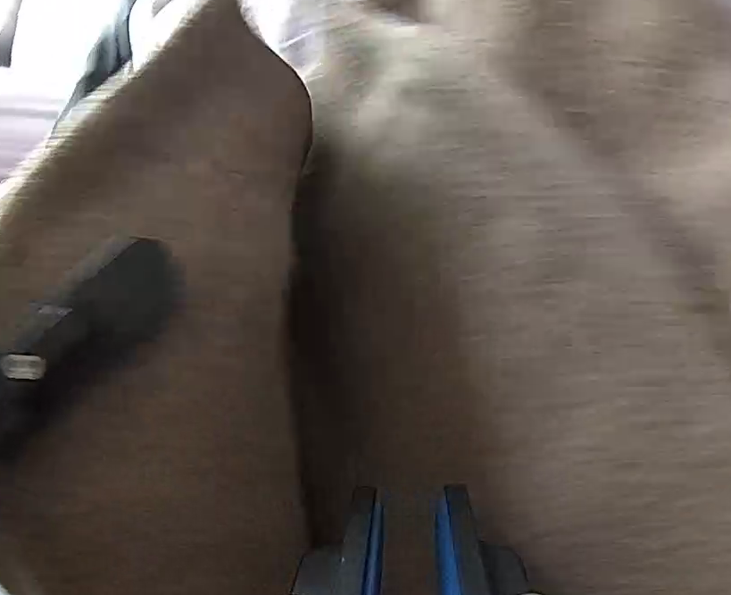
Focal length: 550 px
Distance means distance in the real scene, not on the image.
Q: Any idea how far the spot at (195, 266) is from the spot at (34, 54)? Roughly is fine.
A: 75 inches.
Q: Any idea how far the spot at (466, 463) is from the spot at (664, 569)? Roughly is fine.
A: 2 inches.
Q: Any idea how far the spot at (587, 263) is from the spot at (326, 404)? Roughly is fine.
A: 3 inches.
